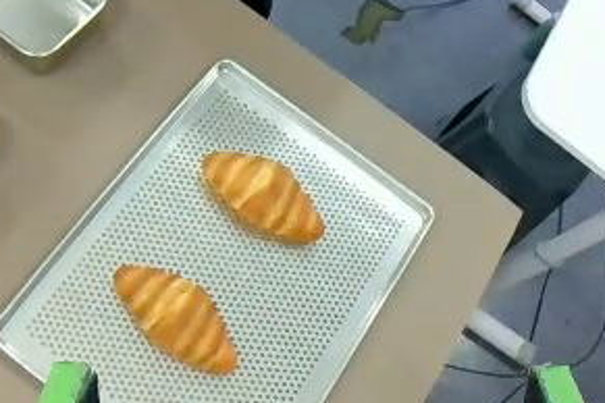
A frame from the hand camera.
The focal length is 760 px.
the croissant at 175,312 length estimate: 12.8 cm
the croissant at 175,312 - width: 7.0 cm
